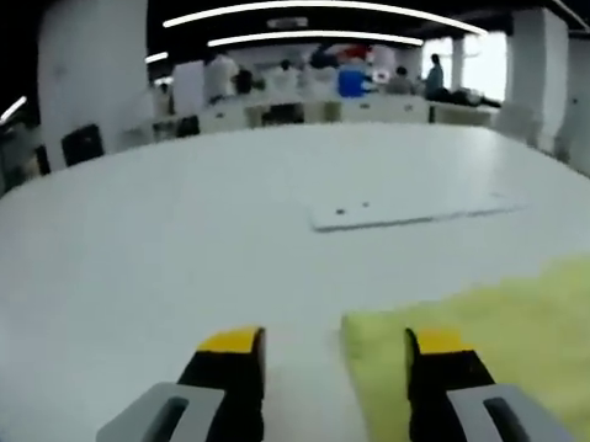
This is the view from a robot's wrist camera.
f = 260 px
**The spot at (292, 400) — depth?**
About 0.115m from the camera.

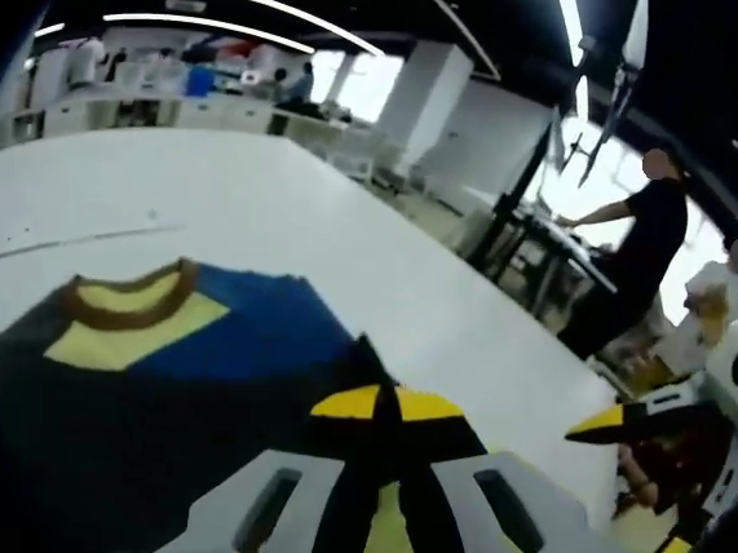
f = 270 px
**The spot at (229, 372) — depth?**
About 0.156m from the camera.

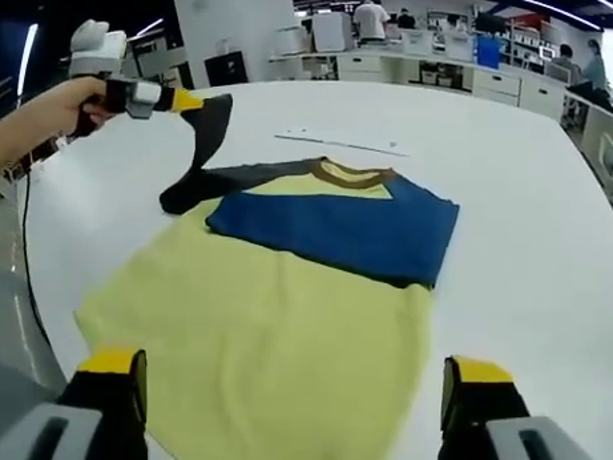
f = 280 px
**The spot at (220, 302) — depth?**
About 0.261m from the camera.

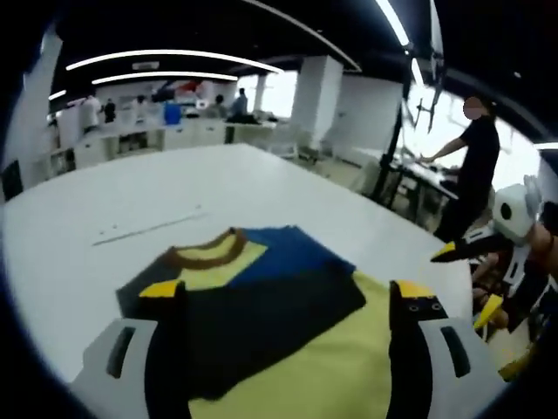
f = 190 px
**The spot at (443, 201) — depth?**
About 1.525m from the camera.

